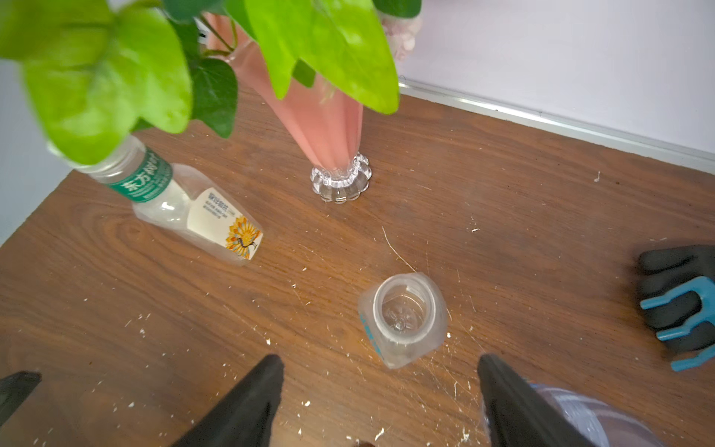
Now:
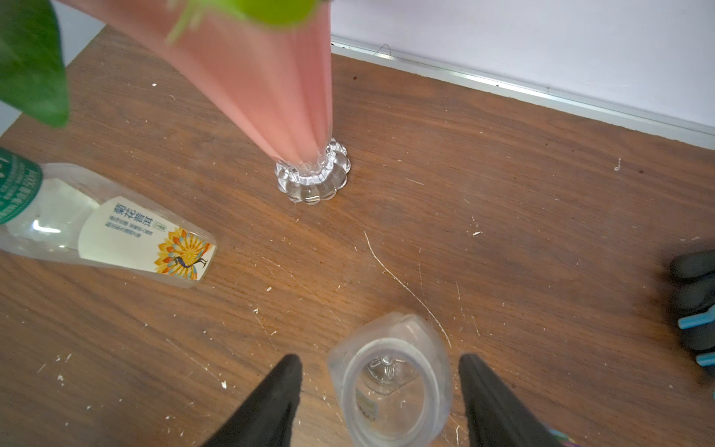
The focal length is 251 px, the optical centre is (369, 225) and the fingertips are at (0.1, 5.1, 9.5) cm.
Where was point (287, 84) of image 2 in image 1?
[334, 107]
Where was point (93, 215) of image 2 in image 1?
[197, 199]
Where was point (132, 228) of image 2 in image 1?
[216, 211]
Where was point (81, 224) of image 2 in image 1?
[191, 204]
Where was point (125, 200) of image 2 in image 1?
[214, 191]
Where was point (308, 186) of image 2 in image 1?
[338, 188]
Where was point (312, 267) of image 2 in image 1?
[339, 253]
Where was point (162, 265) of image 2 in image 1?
[229, 242]
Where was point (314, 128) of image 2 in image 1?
[348, 142]
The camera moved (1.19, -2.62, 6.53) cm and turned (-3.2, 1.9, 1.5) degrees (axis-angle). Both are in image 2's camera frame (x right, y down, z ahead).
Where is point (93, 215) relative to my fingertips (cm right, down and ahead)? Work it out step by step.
Match in image 1: (197, 199)
Lens distortion: small
With the camera's turn undone = (197, 199) rotated by (3.2, -1.9, -1.5) degrees = (182, 189)
Disparity in x = 182 - 93 = 89 px
Pixels from centre = 182 - 369 = -187 px
Depth = (focal length * move right - pixels from centre * move ahead) / disparity = (251 * 1.19 - (-187) * 6.53) / 89 = (298.69 - (-1221.11)) / 89 = 1519.8 / 89 = 17.1 cm
Right of the camera ≈ -19.0 cm
Down from the camera ≈ -0.7 cm
From the fingertips = (right, down, depth) - fingertips = (-19.0, -0.7, 17.1) - (0.1, 5.1, 9.5) = (-19.1, -5.8, 7.6) cm
Would the fingertips close on that exact spot? no
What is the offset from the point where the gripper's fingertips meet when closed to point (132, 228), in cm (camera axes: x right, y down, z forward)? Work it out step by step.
Match in image 1: (216, 211)
Lens distortion: small
With the camera's turn undone = (216, 211) rotated by (3.2, -1.9, -1.5) degrees = (203, 201)
Disparity in x = 203 - 132 = 71 px
Pixels from centre = 203 - 369 = -166 px
Depth = (focal length * move right - pixels from centre * move ahead) / disparity = (251 * 1.19 - (-166) * 6.53) / 71 = (298.69 - (-1083.98)) / 71 = 1382.67 / 71 = 19.5 cm
Right of the camera ≈ -18.6 cm
Down from the camera ≈ 0.2 cm
From the fingertips = (right, down, depth) - fingertips = (-18.6, 0.2, 19.5) - (0.1, 5.1, 9.5) = (-18.7, -4.9, 10.0) cm
Would the fingertips close on that exact spot? no
